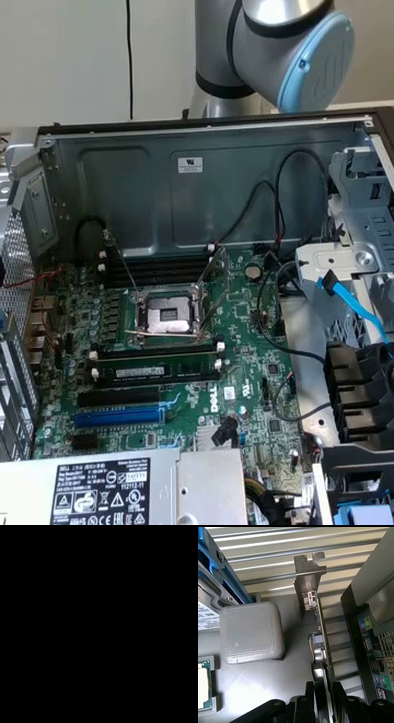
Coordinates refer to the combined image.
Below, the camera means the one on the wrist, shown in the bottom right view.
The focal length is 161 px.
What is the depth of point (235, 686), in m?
0.198
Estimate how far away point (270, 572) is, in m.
0.243
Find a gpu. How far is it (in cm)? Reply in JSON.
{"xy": [320, 650], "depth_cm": 14.0}
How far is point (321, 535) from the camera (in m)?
0.264
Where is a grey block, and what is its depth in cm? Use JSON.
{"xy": [251, 631], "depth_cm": 7.8}
